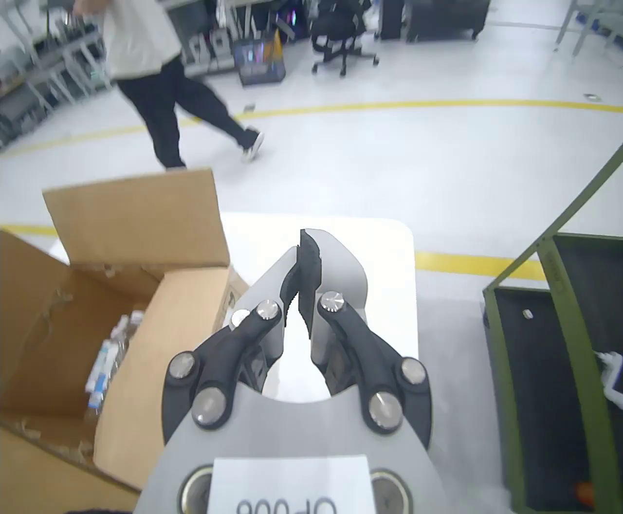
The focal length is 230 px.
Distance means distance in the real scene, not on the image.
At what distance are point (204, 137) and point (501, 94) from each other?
8.337 feet

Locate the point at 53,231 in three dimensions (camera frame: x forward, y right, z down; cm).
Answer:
(178.3, -196.5, -15.3)

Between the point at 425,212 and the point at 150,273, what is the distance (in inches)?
50.36

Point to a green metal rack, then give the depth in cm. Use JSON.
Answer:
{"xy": [516, 340], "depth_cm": 72.8}

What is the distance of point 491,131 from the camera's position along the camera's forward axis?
1472 millimetres

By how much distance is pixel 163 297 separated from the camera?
0.954 ft

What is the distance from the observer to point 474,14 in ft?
6.93

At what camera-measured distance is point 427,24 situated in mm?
2286

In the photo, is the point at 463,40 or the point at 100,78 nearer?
the point at 463,40

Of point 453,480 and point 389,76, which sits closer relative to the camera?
point 453,480

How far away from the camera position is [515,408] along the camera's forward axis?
0.63 m

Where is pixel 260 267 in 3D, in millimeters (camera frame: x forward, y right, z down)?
(487, -81, 37)

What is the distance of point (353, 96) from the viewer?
6.596ft

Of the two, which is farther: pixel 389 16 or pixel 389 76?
pixel 389 16

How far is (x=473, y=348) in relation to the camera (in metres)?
0.84

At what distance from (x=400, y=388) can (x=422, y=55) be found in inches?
128.55

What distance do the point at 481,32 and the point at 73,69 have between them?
5734 mm

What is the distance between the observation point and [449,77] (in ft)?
6.35
